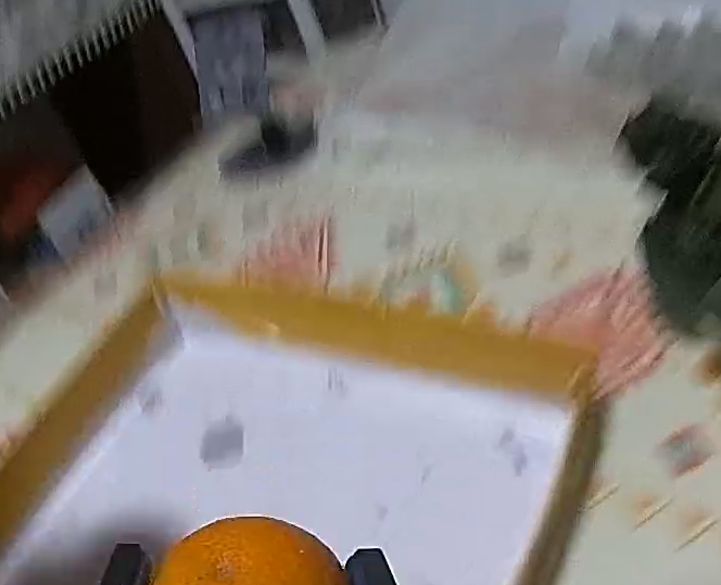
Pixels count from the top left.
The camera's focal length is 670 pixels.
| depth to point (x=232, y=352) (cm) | 34.0 |
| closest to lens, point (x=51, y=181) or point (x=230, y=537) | point (x=230, y=537) |
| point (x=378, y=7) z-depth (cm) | 152.8 |
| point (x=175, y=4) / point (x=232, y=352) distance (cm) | 137.4 |
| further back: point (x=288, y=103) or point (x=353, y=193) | point (x=288, y=103) |
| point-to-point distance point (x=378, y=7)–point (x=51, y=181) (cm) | 89.4 |
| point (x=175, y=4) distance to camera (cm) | 145.0 |
